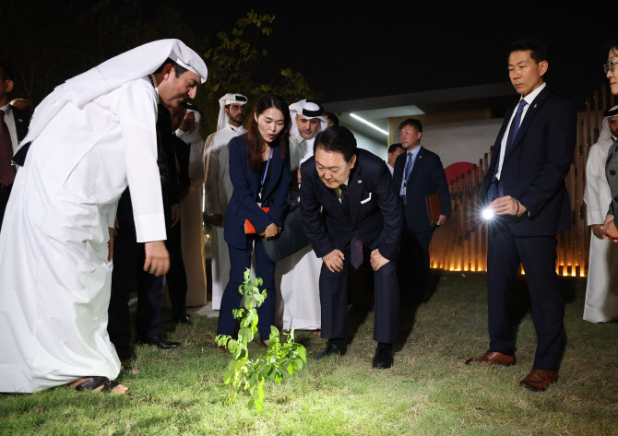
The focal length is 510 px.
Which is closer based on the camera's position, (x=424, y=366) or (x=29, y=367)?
(x=29, y=367)

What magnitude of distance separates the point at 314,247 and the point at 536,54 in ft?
6.54

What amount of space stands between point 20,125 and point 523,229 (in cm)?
398

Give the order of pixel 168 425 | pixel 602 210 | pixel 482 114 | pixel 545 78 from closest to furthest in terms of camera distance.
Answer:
pixel 168 425
pixel 602 210
pixel 545 78
pixel 482 114

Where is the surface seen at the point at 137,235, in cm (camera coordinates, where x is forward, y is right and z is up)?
(265, -88, -9)

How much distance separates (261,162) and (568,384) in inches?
102

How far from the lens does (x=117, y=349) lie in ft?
12.0

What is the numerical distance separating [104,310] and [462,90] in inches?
367

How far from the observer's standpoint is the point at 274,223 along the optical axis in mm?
3977

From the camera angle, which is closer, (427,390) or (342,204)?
(427,390)

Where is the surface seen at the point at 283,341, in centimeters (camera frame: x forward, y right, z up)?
(443, -22, -106)

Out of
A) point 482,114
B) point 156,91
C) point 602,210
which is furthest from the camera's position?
point 482,114

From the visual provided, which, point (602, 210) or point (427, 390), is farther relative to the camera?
point (602, 210)

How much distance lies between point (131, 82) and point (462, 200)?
812cm

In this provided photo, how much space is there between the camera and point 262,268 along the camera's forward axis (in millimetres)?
4098

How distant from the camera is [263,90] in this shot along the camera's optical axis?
10625 millimetres

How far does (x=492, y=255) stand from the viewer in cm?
361

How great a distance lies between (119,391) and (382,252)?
194 cm

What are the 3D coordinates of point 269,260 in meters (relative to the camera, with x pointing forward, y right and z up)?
(4.07, -0.31, -0.34)

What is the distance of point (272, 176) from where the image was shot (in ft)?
13.3

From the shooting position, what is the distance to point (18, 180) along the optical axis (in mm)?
2875

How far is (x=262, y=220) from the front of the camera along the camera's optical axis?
12.8ft

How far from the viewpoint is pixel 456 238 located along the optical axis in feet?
33.6
